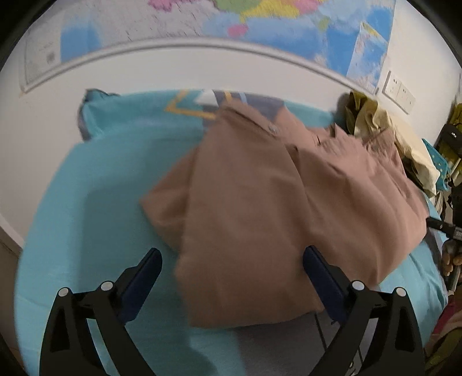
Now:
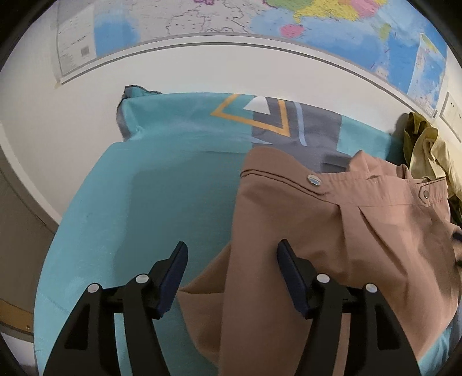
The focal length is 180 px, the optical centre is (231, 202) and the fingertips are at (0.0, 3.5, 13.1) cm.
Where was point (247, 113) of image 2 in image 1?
[197, 106]
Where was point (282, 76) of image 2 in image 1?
[227, 71]
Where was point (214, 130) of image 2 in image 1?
[168, 124]
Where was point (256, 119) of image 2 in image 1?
[205, 111]
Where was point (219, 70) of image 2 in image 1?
[171, 70]
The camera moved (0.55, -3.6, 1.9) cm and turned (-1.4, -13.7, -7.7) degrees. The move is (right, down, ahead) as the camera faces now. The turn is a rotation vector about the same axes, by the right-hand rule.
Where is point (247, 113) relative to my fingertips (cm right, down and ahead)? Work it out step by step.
Match in image 1: (197, 106)
Lens distortion: too large to triangulate
Estimated depth ≈ 26.7 cm
Right of the camera ≈ 2.7 cm
Down from the camera ≈ -14.4 cm
Offset = (right, down, depth) - fingertips = (2.7, -14.4, 26.7) - (0.0, 3.5, 13.1) = (2.7, -17.9, 13.6) cm
Is that point where the fingertips would close? no
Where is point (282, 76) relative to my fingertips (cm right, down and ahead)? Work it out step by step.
Match in image 1: (227, 71)
Lens distortion: too large to triangulate
Estimated depth ≈ 22.5 cm
Right of the camera ≈ 8.1 cm
Down from the camera ≈ -20.0 cm
Offset = (right, down, depth) - fingertips = (8.1, -20.0, 22.5) - (0.0, 3.5, 13.1) = (8.1, -23.5, 9.4) cm
Is that point where the fingertips would close? no
